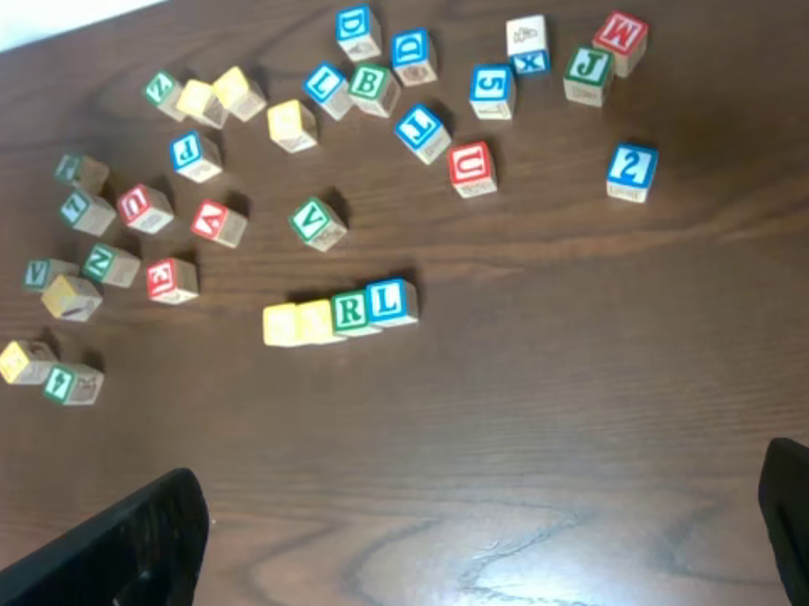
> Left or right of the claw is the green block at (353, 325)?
Left.
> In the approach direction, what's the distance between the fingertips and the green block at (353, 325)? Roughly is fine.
Approx. 30 cm.
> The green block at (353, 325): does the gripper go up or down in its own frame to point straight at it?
Down.
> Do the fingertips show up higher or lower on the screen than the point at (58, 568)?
Higher.
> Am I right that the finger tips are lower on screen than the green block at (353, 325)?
Yes.
